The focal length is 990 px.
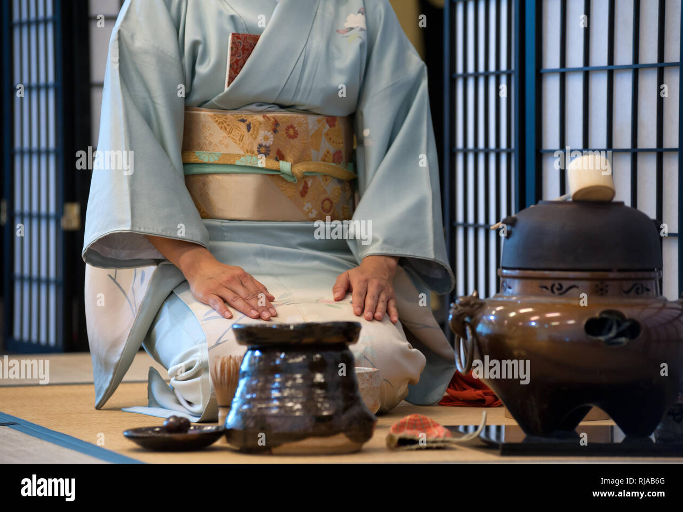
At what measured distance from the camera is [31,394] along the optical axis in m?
3.06

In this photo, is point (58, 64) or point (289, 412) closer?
point (289, 412)

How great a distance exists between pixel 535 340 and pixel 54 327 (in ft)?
13.8

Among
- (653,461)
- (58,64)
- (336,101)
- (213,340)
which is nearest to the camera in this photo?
(653,461)

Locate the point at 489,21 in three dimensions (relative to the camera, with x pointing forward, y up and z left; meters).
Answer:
(4.37, 1.04, -0.65)

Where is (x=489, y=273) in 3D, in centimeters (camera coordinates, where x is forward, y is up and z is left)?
(443, -8, -66)

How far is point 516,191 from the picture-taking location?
13.1ft

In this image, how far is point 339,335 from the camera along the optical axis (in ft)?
5.81

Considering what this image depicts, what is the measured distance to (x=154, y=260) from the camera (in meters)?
2.68

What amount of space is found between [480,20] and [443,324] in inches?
66.2

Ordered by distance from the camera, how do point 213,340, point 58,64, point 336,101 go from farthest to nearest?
point 58,64 > point 336,101 > point 213,340

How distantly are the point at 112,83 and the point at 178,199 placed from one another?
370 mm

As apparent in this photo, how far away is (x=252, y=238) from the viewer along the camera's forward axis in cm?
275

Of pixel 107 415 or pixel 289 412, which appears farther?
pixel 107 415

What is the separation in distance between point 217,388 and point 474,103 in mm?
2613

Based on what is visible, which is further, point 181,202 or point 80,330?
point 80,330

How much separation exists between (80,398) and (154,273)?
56 cm

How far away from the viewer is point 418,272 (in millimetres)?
2888

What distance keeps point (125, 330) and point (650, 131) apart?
210 cm

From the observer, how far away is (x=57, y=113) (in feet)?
17.7

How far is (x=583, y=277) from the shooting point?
5.94 feet

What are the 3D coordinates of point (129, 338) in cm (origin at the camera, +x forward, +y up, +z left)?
(268, -22, 57)
